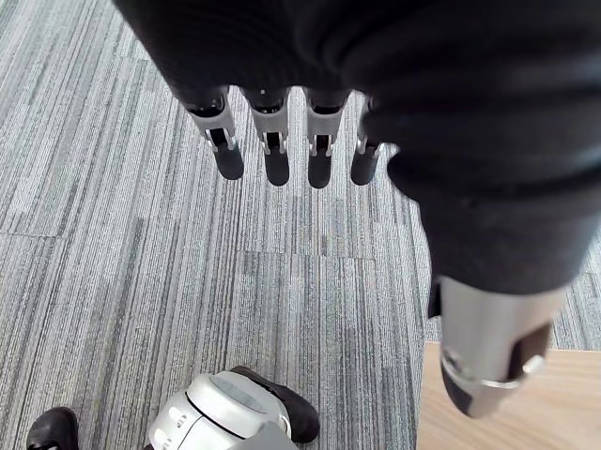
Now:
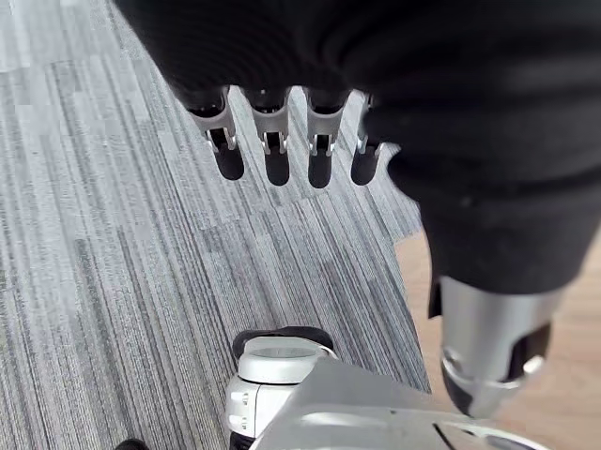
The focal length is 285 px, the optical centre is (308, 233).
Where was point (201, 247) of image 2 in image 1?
[238, 266]
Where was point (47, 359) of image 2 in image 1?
[63, 314]
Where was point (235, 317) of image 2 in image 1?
[240, 346]
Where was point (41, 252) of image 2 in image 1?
[105, 217]
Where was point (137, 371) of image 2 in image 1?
[132, 360]
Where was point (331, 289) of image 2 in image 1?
[343, 359]
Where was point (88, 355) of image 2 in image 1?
[98, 326]
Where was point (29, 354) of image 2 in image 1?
[51, 303]
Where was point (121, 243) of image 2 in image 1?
[173, 235]
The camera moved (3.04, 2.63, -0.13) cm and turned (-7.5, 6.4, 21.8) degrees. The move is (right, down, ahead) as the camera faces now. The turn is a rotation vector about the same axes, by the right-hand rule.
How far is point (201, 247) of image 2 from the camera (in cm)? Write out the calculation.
Same point in image 1: (238, 266)
Lens distortion: small
Without the rotation = (238, 266) rotated by (7.5, -6.4, -21.8) degrees = (216, 260)
Parallax in x = 216 − 201 = 15 px
Pixels from centre = 216 − 308 = -92 px
Depth = (focal length × move right − pixels from centre × move ahead) / parallax = (285 × 3.04 − (-92) × (-0.13)) / 15 = (866.4 − 11.96) / 15 = 854.44 / 15 = 57.0 cm
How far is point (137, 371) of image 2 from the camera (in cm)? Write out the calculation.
Same point in image 1: (132, 360)
Lens distortion: small
Without the rotation = (132, 360) rotated by (7.5, -6.4, -21.8) degrees = (154, 386)
Parallax in x = 154 − 137 = 17 px
Pixels from centre = 154 − 308 = -154 px
Depth = (focal length × move right − pixels from centre × move ahead) / parallax = (285 × 3.04 − (-154) × (-0.13)) / 17 = (866.4 − 20.02) / 17 = 846.38 / 17 = 49.8 cm
